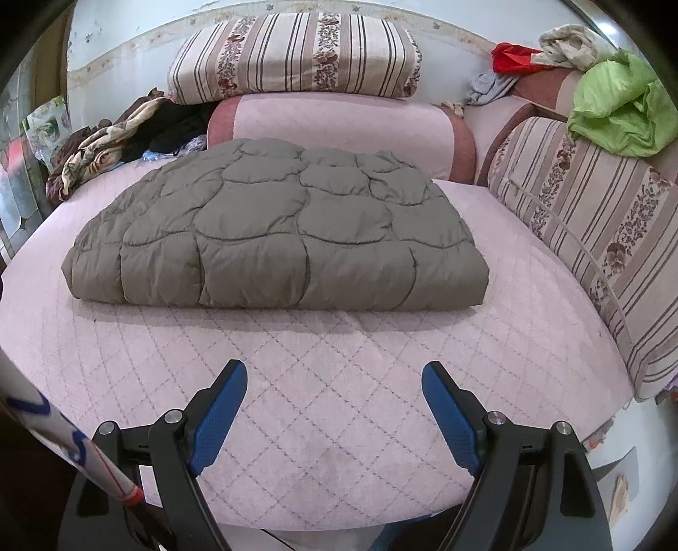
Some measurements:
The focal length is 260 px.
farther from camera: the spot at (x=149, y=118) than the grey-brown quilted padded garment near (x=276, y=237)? yes
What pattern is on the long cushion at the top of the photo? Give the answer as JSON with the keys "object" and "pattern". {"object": "long cushion", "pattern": "stripes with floral bands"}
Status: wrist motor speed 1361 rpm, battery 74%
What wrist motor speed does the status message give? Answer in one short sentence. The wrist motor speed is 1361 rpm.
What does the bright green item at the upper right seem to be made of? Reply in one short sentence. It seems to be made of thin, crumpled fabric.
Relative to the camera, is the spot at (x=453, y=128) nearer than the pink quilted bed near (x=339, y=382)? no
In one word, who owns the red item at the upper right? Unknown
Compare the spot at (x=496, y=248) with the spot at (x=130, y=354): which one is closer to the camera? spot at (x=130, y=354)
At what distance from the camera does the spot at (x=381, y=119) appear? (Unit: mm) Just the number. 582
